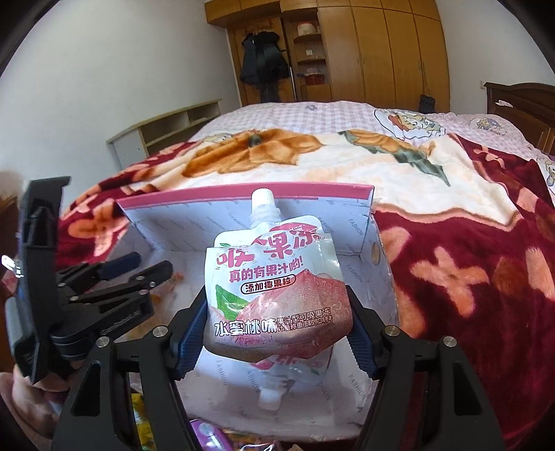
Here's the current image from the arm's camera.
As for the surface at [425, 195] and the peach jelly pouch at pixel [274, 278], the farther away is the surface at [425, 195].
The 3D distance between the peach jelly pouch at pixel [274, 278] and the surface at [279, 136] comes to 58.2 cm.
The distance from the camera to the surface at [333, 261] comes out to 10.0 cm.
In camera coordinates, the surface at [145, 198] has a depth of 19.7 cm.
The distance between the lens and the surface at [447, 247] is 19.5 cm.
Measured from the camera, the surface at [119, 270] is 17.8 cm away.
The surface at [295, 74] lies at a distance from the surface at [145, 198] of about 321.7 cm.
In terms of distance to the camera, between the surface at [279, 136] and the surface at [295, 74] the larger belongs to the surface at [295, 74].
